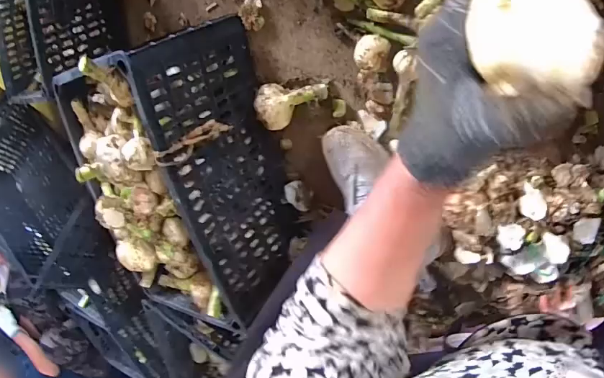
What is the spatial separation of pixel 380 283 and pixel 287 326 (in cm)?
7.9

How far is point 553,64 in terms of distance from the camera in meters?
0.159

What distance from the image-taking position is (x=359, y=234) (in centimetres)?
28.2

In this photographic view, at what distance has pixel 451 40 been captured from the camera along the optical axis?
0.628 ft

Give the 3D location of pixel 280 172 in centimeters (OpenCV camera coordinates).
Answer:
(-3.7, -2.8, 76.1)

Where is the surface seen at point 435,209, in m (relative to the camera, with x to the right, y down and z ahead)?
(0.080, 0.013, 0.258)

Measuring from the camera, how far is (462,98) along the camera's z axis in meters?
0.187

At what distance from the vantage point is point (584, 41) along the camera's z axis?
0.153m

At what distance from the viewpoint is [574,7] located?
15.7 centimetres

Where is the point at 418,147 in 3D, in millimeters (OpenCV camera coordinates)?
(63, -23, 233)

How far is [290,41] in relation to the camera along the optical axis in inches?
25.20

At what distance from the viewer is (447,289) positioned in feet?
2.416

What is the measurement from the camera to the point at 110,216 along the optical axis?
69.8 cm
